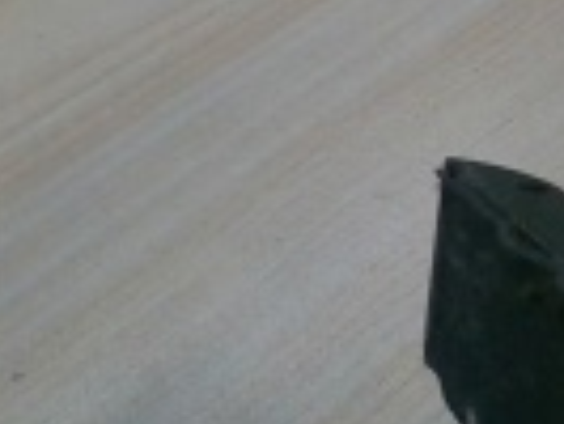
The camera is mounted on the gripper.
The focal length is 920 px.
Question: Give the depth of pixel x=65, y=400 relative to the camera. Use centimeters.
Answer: Approximately 13.8cm.

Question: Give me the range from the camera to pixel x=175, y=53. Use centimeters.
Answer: The camera is 17.4cm from pixel x=175, y=53.

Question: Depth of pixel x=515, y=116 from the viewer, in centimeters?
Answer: Around 16.9cm.

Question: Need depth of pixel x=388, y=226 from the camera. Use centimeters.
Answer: Roughly 15.6cm from the viewpoint.

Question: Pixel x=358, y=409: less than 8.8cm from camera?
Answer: no

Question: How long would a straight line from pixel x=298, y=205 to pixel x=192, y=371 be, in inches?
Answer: 1.3in or so.

